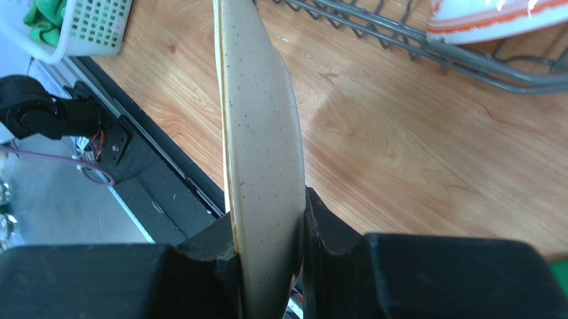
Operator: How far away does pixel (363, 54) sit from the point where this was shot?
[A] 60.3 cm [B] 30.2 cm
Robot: B
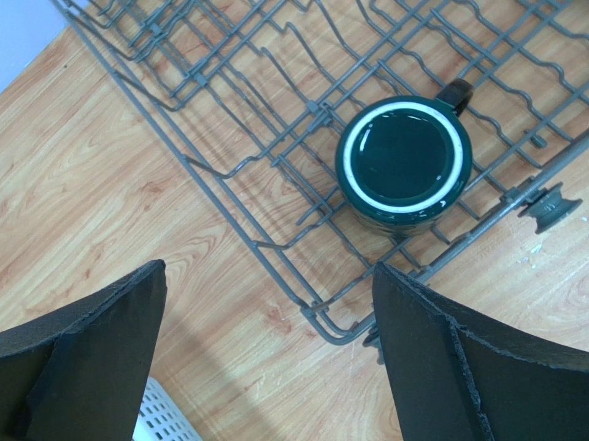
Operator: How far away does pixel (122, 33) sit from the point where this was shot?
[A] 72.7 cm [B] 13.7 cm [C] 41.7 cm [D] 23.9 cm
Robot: C
